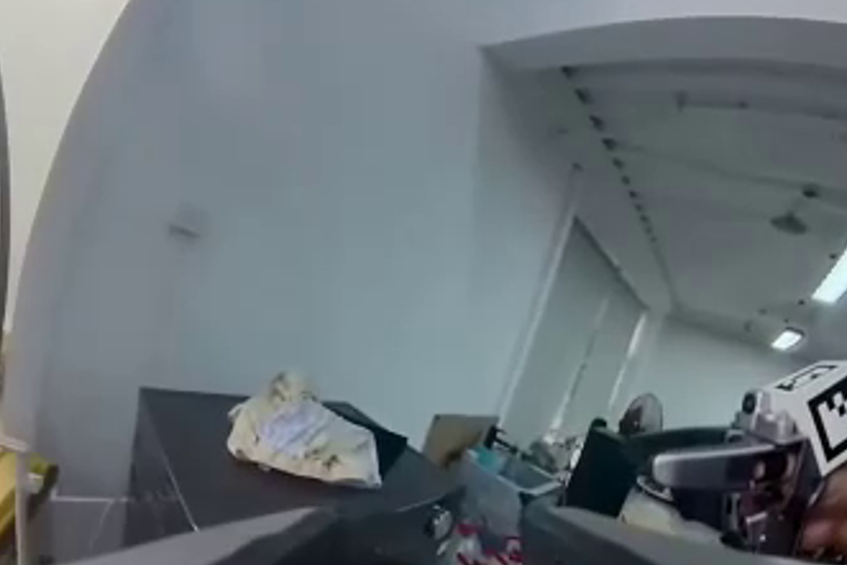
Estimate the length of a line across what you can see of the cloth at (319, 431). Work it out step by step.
True span ≈ 31.6 cm
Opposite edges: (234, 410), (373, 445)
Span in pixels = sqrt((373 - 234)^2 + (445 - 410)^2) = 143 px
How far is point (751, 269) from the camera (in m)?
3.068
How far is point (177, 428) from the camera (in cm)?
64.2
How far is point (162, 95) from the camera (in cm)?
78.0
